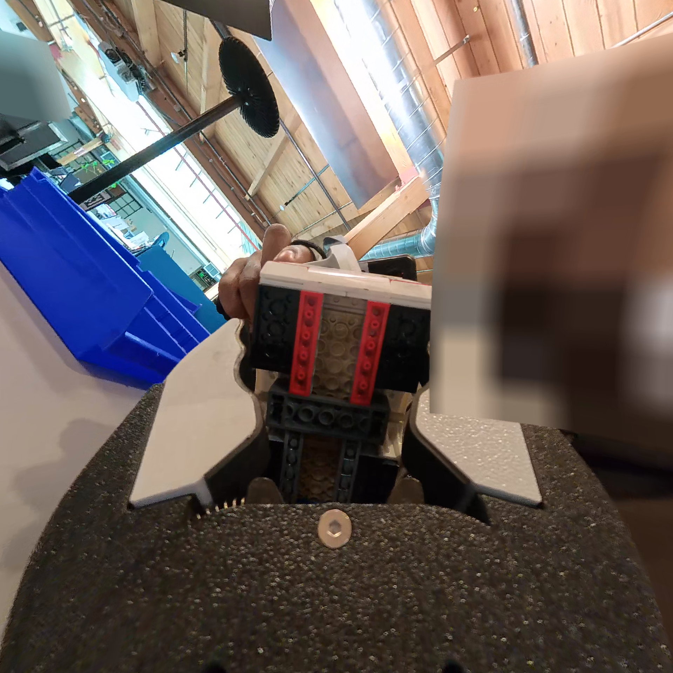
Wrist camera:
* **more distant: the spot at (323, 205) or the spot at (398, 200):** The spot at (323, 205).
* **estimated 3D distance, the spot at (435, 61) to the spot at (115, 0):** 602 cm.
* **camera proximity the spot at (117, 445) vs the spot at (435, 61):** The spot at (117, 445).
* **front-most of the spot at (332, 483), the spot at (115, 0):** The spot at (332, 483).
* **the spot at (553, 646) distance from viewpoint:** 4 cm.
* **Euclidean the spot at (117, 445)–the spot at (323, 205):** 499 cm.
